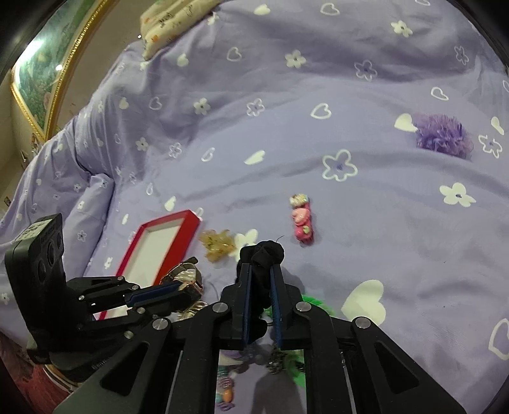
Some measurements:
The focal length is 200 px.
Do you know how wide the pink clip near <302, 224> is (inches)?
0.8 inches.
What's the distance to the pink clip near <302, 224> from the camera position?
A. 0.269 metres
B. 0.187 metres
B
